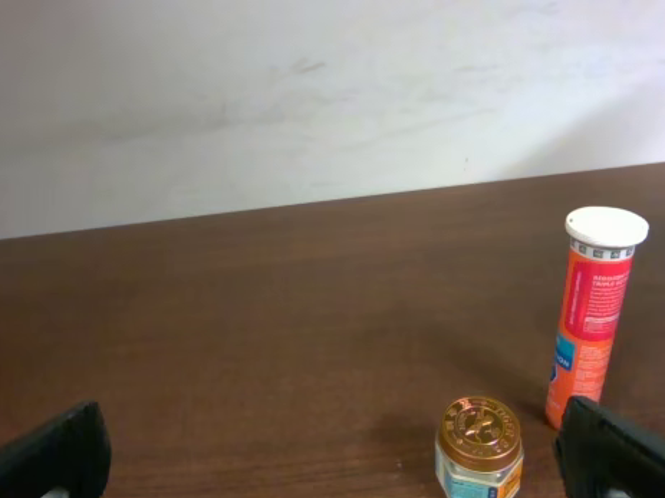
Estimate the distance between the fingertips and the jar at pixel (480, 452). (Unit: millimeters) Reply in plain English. About 149 millimeters.
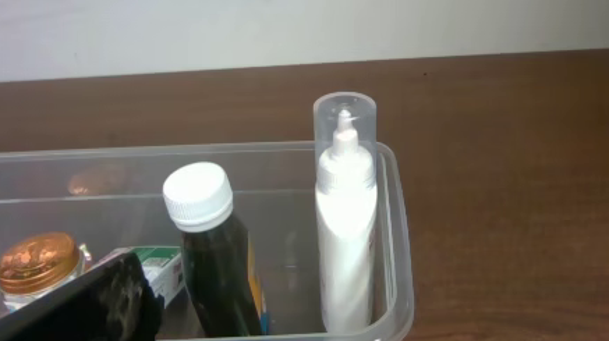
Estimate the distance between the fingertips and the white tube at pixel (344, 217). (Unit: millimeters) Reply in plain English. About 115 millimeters.
